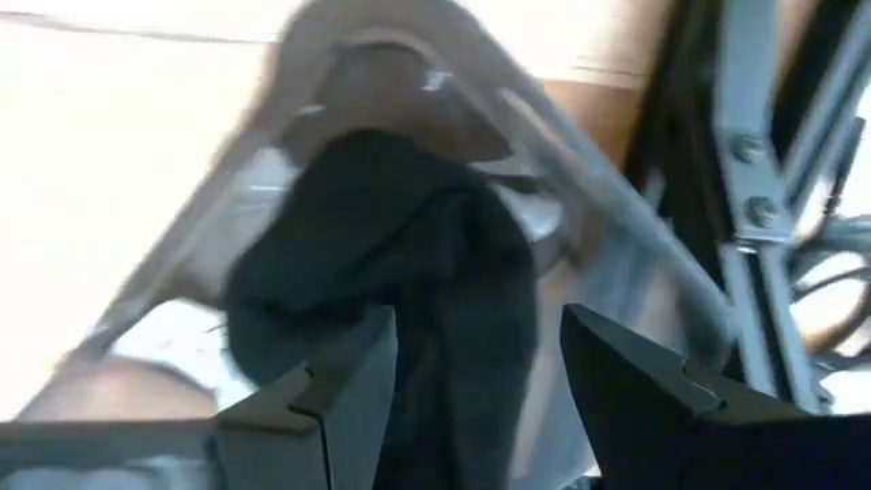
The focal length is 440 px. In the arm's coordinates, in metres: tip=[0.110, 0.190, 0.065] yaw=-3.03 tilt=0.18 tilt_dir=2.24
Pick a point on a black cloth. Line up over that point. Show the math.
Black cloth: at (395, 272)
Spot straight below the gripper: (465, 240)
Error right in the image ≈ -0.023 m
Error up in the image ≈ -0.007 m
Image right, in the arm's axes = (cos(yaw), sin(yaw)) = (cos(-3.03), sin(-3.03)) = (-0.994, -0.111)
Image up, in the arm's axes = (-sin(yaw), cos(yaw)) = (0.111, -0.994)
Move = error right × image right + error up × image up = -0.023 × (-0.994, -0.111) + (-0.007) × (0.111, -0.994) = (0.022, 0.010) m
Target = tip + move = (0.110, 0.190) + (0.022, 0.010) = (0.132, 0.200) m
Distance to move = √(0.022² + 0.010²) = 0.024 m
Already lined up (within 0.02 m)? 0.024 ≥ 0.02, so no
